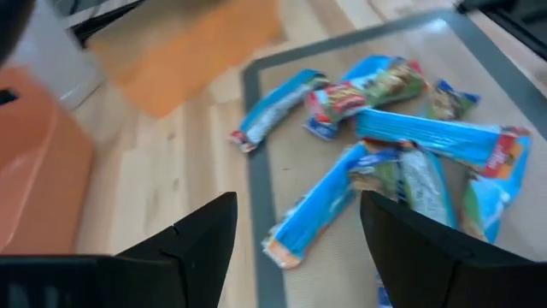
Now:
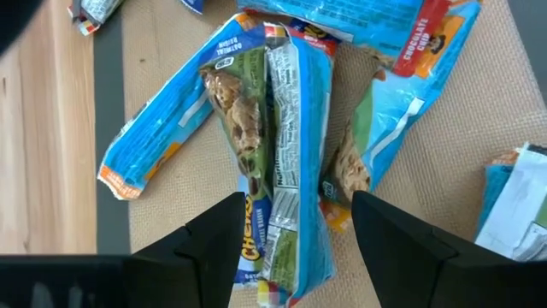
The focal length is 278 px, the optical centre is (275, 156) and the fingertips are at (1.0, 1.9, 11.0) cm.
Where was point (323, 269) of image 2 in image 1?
out of view
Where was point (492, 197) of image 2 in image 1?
out of view
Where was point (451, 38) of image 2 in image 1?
[517, 157]
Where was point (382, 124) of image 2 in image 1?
[486, 208]
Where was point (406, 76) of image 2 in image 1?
[493, 178]
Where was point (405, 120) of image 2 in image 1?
[501, 205]
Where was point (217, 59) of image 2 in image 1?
[359, 168]
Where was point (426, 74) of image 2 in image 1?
[506, 177]
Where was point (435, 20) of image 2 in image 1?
[507, 146]
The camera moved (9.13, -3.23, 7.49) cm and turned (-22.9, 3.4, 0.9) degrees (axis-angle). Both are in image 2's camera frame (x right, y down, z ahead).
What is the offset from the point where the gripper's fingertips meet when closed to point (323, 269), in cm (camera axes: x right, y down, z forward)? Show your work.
Match in image 1: out of view, so can't triangulate
Depth ≈ 13.6 cm
Right of the camera = (x - centre x) * depth / focal length = (323 - 275) * 13.6 / 278 = 2.3 cm
Down from the camera = (y - centre y) * depth / focal length = (269 - 156) * 13.6 / 278 = 5.5 cm
Offset = (right, down, depth) - fingertips = (2.3, 5.5, 13.6) - (1.0, 1.9, 11.0) = (1.3, 3.6, 2.6) cm
Would the fingertips close on that exact spot? no
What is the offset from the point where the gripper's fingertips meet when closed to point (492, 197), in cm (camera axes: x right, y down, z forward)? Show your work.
Match in image 1: out of view, so can't triangulate
Depth ≈ 12.9 cm
Right of the camera = (x - centre x) * depth / focal length = (492 - 275) * 12.9 / 278 = 10.1 cm
Down from the camera = (y - centre y) * depth / focal length = (197 - 156) * 12.9 / 278 = 1.9 cm
Offset = (right, down, depth) - fingertips = (10.1, 1.9, 12.9) - (1.0, 1.9, 11.0) = (9.1, 0.0, 1.9) cm
Would the fingertips close on that exact spot? no
